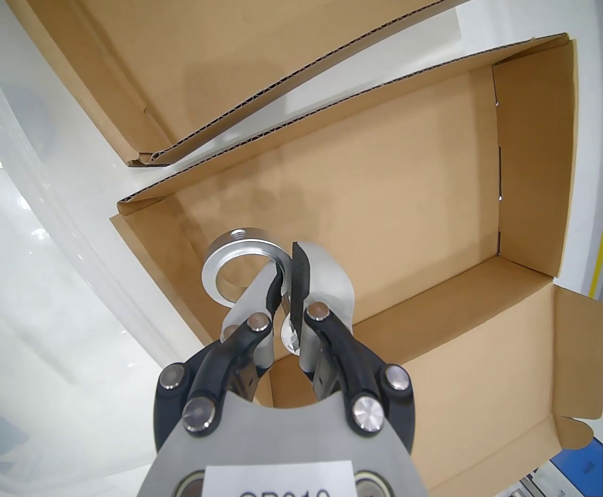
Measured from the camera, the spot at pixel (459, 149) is 0.20 m away.
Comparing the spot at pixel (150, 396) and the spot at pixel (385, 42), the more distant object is the spot at pixel (150, 396).
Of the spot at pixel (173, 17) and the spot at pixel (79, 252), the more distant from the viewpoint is the spot at pixel (79, 252).
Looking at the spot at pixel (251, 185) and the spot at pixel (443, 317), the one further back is the spot at pixel (443, 317).
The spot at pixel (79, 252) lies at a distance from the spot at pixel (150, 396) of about 0.17 m.
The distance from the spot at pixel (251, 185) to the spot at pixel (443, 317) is 0.22 m.
